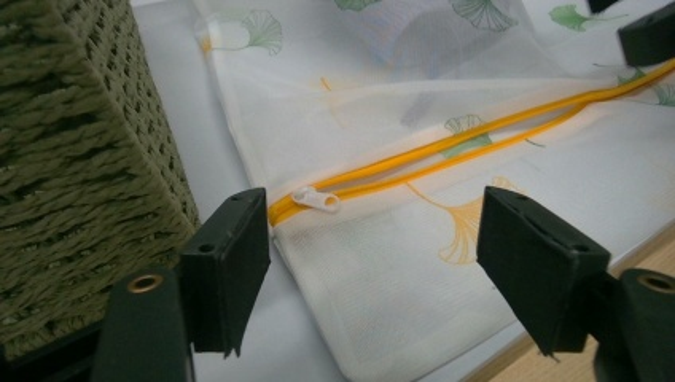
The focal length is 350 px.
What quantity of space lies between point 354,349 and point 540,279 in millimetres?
75

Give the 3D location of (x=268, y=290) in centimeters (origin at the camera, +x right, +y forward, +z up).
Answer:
(-2.9, 14.4, -4.1)

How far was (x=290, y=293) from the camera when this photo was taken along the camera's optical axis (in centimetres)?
14.3

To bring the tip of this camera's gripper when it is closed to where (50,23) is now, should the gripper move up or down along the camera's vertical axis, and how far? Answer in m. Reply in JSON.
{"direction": "up", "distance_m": 0.043}

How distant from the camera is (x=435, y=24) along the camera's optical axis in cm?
24.4

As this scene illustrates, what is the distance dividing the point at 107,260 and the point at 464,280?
13.5cm

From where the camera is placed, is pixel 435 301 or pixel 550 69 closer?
pixel 435 301

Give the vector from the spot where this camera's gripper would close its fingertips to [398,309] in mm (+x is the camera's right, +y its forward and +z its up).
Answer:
(14, 22, -39)

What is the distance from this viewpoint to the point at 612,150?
0.195 meters

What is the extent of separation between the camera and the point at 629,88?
9.09 inches

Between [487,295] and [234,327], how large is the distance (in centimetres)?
10.5

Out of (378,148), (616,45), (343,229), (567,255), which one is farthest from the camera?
(616,45)

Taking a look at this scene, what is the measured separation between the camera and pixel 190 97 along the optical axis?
246 millimetres

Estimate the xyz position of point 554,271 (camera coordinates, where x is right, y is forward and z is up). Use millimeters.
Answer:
(44, 70, -16)

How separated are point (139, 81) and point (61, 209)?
0.099 meters

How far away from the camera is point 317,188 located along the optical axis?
0.596ft

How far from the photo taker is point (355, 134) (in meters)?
0.210

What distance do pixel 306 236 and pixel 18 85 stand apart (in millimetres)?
111

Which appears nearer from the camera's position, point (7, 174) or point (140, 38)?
point (7, 174)

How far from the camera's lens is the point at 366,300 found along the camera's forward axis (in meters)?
0.139

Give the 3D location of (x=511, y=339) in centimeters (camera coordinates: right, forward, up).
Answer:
(6.5, 12.7, -5.5)

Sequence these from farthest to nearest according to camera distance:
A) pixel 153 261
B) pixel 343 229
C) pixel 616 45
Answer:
pixel 616 45
pixel 343 229
pixel 153 261

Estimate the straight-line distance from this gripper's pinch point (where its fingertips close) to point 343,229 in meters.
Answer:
0.051

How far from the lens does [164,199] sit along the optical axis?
114mm

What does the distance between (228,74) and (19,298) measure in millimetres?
201

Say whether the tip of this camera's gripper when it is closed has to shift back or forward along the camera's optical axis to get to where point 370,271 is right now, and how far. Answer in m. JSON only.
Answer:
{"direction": "forward", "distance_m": 0.034}

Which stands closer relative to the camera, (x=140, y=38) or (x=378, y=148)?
(x=378, y=148)
